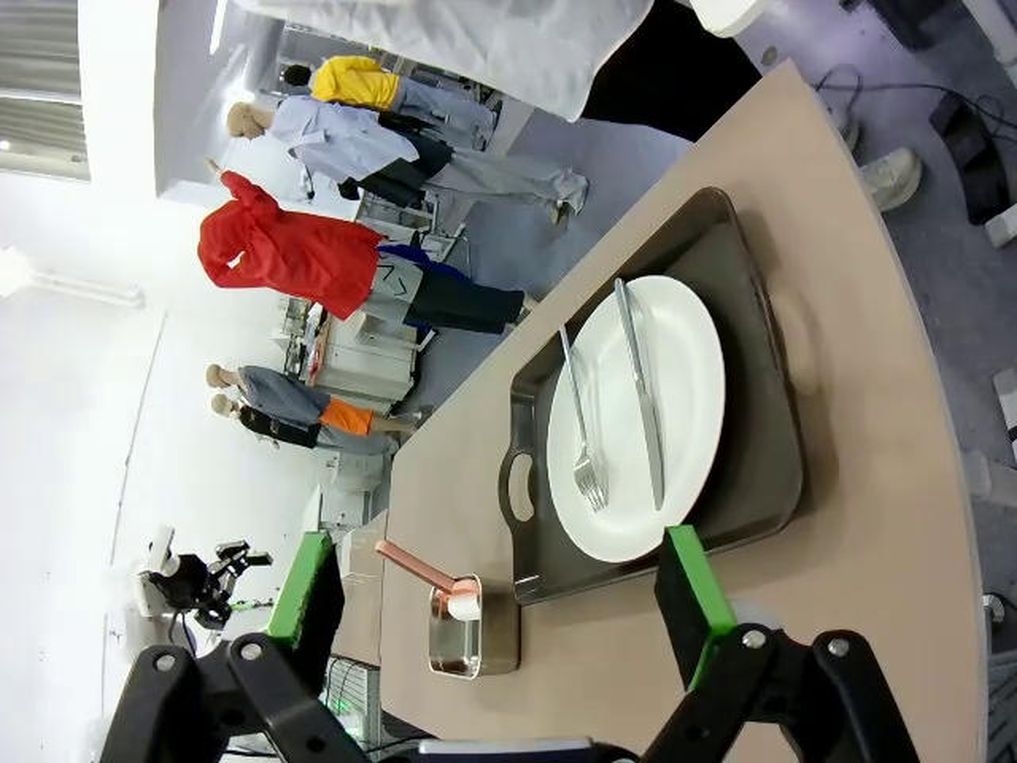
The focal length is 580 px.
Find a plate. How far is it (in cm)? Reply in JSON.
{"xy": [679, 342], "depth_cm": 46.5}
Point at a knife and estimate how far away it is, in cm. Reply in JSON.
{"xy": [652, 429], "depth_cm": 47.5}
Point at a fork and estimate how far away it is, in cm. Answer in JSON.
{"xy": [583, 472], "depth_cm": 54.4}
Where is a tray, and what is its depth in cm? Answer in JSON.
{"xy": [750, 496], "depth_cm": 37.8}
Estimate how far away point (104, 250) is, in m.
4.159
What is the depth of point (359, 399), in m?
4.904
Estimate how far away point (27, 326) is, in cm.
394.1
